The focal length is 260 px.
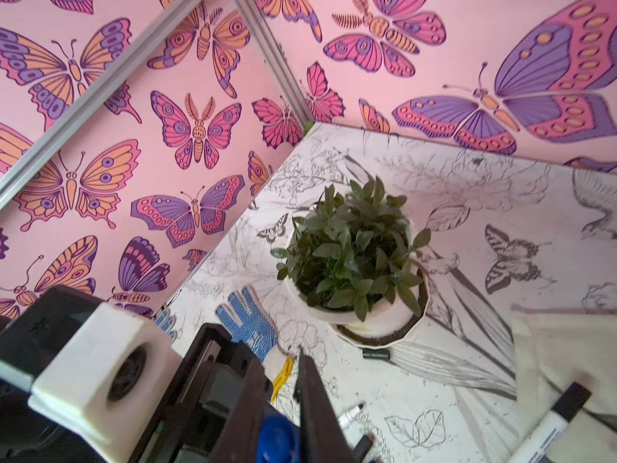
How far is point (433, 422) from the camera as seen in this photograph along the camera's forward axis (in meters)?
0.326

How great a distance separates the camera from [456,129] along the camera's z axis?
49.1 centimetres

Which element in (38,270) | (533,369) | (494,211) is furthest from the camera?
(38,270)

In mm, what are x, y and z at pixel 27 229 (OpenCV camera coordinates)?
(-566, -3, 462)

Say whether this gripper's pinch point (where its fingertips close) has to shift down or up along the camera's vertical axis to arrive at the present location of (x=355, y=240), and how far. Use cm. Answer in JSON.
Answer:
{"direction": "up", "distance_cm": 4.0}

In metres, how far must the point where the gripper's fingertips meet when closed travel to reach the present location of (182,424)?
0.070

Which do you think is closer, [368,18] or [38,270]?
[368,18]

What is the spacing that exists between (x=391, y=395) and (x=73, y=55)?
73.1cm

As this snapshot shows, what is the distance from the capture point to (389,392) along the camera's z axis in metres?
0.357

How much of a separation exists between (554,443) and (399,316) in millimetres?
159

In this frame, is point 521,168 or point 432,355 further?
point 521,168

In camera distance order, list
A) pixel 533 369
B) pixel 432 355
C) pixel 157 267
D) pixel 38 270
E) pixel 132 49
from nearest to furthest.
1. pixel 533 369
2. pixel 432 355
3. pixel 132 49
4. pixel 38 270
5. pixel 157 267

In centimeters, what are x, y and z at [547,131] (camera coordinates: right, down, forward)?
(32.7, -13.0, 39.8)

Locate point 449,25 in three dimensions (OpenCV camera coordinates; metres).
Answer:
(0.188, -0.263, 0.373)

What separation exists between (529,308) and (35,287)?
2.854ft

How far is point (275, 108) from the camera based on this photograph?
28.32 inches

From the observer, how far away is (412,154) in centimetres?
53.1

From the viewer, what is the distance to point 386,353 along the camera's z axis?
0.372 meters

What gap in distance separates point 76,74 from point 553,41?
71.6 centimetres

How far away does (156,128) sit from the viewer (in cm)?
54.6

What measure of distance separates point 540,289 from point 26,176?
0.804 m

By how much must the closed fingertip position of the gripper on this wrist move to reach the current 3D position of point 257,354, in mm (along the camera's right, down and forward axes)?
(-81, 156, 364)

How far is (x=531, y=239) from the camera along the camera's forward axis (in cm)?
37.8

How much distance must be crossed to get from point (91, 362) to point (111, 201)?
1.991ft

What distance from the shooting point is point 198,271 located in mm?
650

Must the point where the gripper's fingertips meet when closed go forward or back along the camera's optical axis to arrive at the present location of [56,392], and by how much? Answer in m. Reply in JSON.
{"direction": "back", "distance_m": 0.026}

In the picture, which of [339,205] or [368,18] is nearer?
[339,205]
